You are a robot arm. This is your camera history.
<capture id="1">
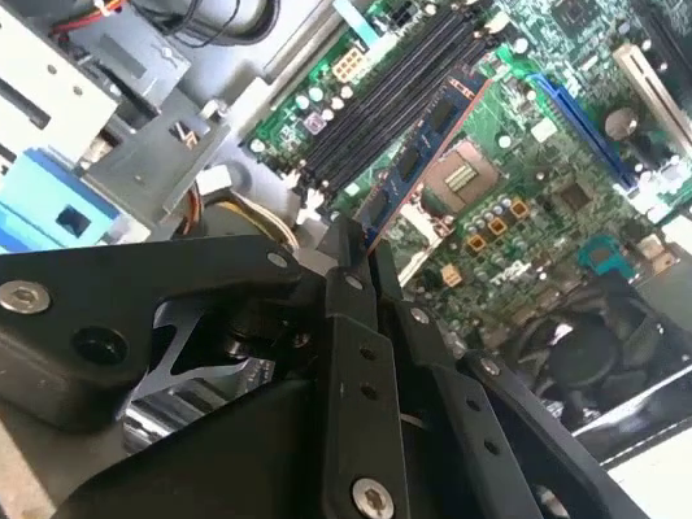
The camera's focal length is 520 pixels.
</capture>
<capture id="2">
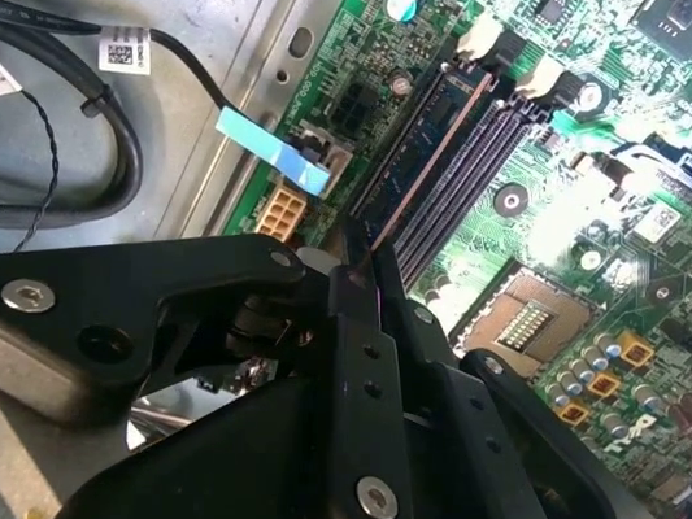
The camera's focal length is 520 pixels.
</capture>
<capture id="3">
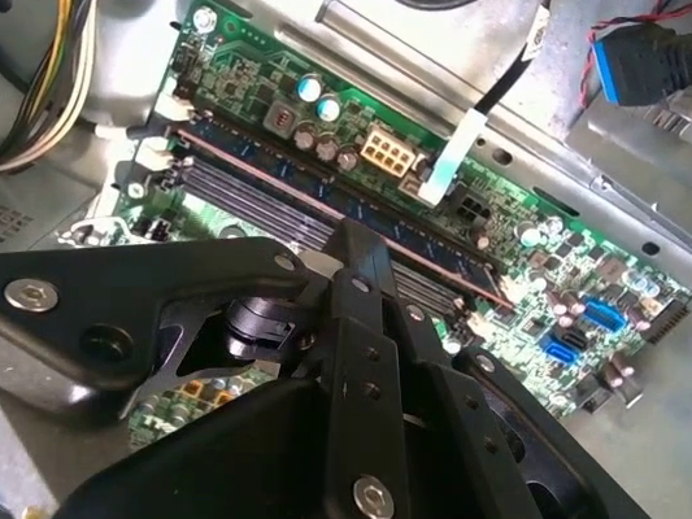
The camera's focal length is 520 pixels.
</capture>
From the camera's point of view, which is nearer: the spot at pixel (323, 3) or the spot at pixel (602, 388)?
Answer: the spot at pixel (323, 3)
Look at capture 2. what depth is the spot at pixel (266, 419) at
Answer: approx. 7.7 centimeters
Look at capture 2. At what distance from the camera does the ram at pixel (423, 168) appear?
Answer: approx. 15.9 centimeters
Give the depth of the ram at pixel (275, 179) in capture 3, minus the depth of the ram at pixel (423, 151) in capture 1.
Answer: 3.2 centimeters
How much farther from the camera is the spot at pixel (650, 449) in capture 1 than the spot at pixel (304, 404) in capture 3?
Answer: 17.1 centimeters
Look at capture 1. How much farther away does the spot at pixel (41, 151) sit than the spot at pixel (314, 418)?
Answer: approx. 10.9 centimeters
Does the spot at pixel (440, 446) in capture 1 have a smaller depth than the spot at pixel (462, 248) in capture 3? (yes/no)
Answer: yes
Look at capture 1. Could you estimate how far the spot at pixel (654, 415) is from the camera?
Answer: approx. 26.5 centimeters
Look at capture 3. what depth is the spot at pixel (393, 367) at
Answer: approx. 9.1 centimeters
